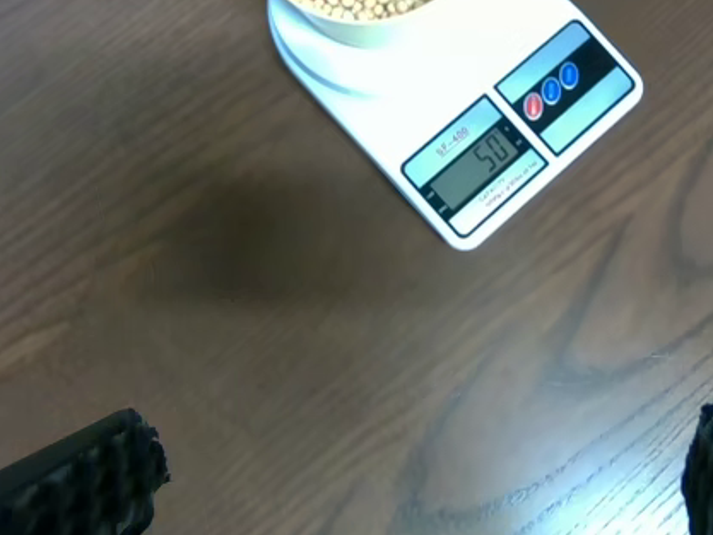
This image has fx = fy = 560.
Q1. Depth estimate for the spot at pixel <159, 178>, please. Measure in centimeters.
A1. About 35.6 cm.

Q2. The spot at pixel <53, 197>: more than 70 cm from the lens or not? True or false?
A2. false

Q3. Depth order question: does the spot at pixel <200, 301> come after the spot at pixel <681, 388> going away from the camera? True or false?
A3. true

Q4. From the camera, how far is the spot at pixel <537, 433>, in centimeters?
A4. Approximately 29.7 cm.

